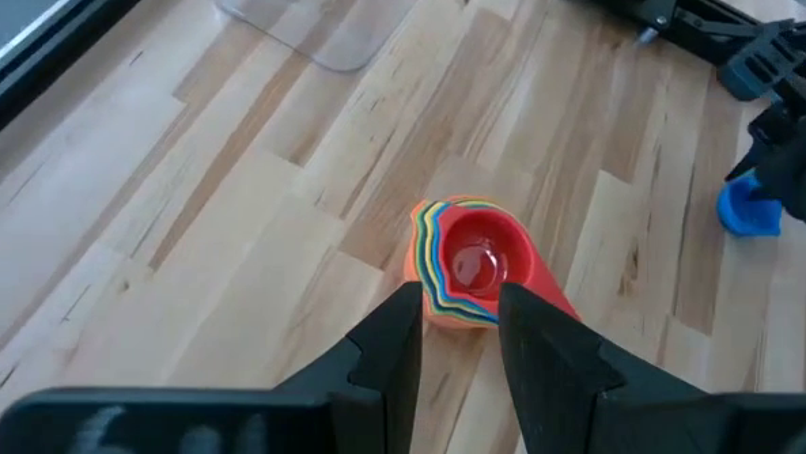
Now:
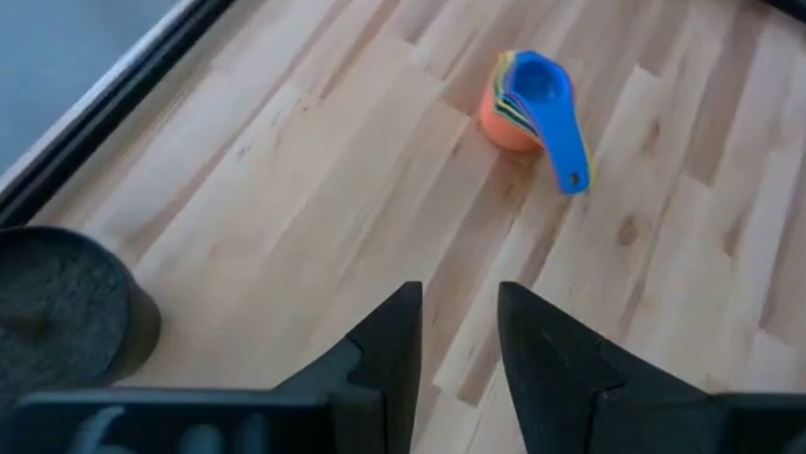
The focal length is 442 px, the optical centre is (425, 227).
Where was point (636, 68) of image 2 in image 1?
[602, 174]
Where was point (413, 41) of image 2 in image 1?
[299, 161]
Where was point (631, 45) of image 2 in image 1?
[592, 144]
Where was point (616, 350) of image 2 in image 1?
on the gripper
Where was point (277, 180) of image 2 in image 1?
hidden
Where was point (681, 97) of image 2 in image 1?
[660, 210]
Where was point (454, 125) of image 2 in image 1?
[359, 288]
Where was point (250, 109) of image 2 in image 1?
[27, 297]
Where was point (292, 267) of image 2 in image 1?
out of view
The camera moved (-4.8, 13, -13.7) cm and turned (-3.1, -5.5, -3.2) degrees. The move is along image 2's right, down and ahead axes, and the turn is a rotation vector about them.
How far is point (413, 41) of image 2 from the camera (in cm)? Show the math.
Same point in image 1: (299, 161)
Lens distortion: small
Corrected for the turn = (299, 161) rotated by (3.1, 5.5, 3.2) degrees = (347, 132)
Parallax in y = 132 - 41 = 91 px
Pixels from centre = 132 - 227 = -95 px
Depth = (focal length * move down - pixels from centre * move ahead) / parallax = (442 * 13 - (-95) * (-13.7)) / 91 = (5746 - 1301.5) / 91 = 4444.5 / 91 = 48.8 cm
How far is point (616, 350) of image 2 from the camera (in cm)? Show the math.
Same point in image 1: it moves with the camera, so can't triangulate
Estimated depth ~ 7.0 cm
